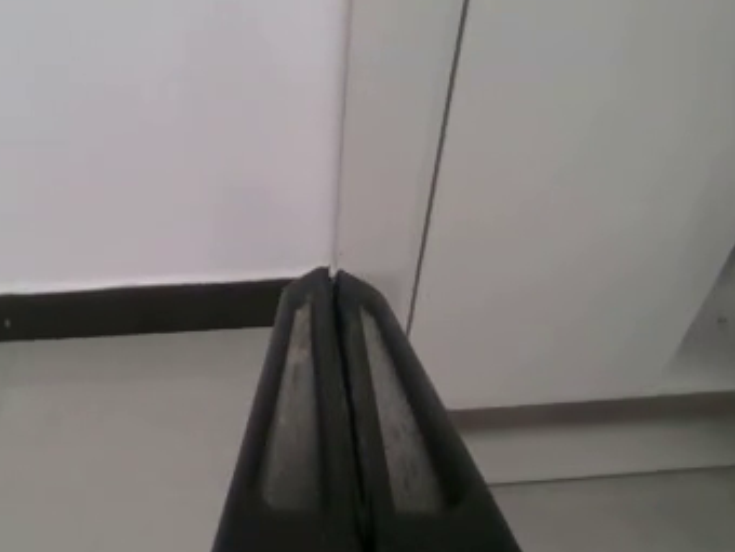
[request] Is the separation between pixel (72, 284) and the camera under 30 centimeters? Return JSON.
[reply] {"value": false}
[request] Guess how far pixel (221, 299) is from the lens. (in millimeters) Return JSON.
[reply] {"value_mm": 724}
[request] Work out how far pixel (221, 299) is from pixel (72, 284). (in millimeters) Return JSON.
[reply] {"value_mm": 152}
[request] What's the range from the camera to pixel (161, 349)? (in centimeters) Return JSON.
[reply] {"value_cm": 71.5}
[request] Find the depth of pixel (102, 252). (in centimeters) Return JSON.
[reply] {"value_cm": 66.5}
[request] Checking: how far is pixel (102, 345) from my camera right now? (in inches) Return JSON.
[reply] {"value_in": 27.9}
